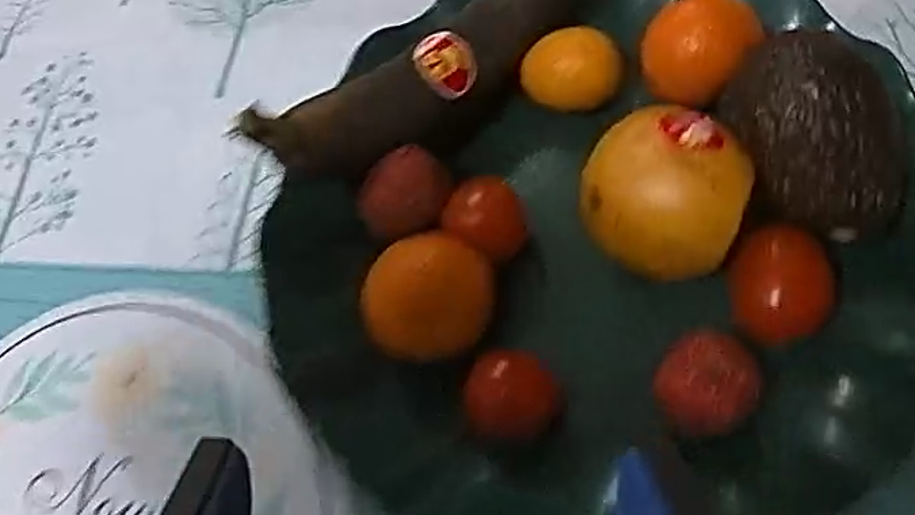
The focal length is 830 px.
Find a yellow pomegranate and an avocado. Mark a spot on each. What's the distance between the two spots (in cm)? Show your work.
Yellow pomegranate: pixel (667, 184), depth ≈ 22.5 cm
Avocado: pixel (818, 124), depth ≈ 22.8 cm
Gap in the image plane ≈ 5.3 cm
Depth gap = 22.8 - 22.5 = 0.3 cm
Total distance = √(gap in the image plane² + depth gap²) = √(5.3² + 0.3²) = 5.3 cm
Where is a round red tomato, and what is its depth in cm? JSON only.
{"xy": [780, 264], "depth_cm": 23.0}
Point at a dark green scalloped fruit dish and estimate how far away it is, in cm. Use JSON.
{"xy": [854, 393], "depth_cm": 21.6}
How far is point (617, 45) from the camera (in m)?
0.313
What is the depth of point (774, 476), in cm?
21.1
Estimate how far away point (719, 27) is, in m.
0.266
